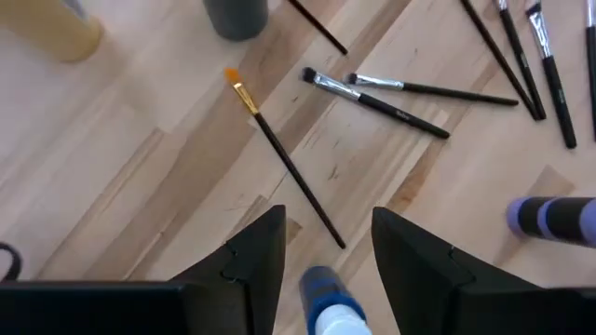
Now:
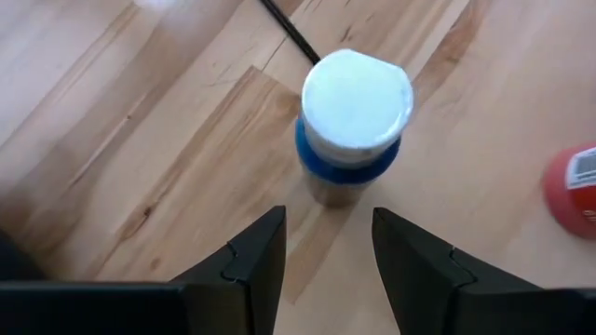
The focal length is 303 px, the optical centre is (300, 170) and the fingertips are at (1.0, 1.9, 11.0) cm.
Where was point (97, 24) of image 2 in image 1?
[125, 150]
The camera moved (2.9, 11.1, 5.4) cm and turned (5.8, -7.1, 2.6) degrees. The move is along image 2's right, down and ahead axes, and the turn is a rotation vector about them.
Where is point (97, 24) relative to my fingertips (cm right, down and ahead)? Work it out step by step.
Match in image 1: (125, 150)
Lens distortion: small
Without the rotation = (125, 150) rotated by (-5.8, 7.1, -2.6) degrees = (172, 188)
Disparity in y = 188 - 24 = 164 px
Pixels from centre = 188 - 170 = 18 px
Depth = (focal length * move down - pixels from centre * move ahead) / disparity = (303 * 11.1 - 18 * 5.4) / 164 = (3363.3 - 97.2) / 164 = 3266.1 / 164 = 19.9 cm
Right of the camera ~ -13.5 cm
Down from the camera ~ -9.8 cm
Offset = (right, down, depth) - fingertips = (-13.5, -9.8, 19.9) - (1.0, 1.9, 11.0) = (-14.5, -11.7, 8.9) cm
Between the fingers? no
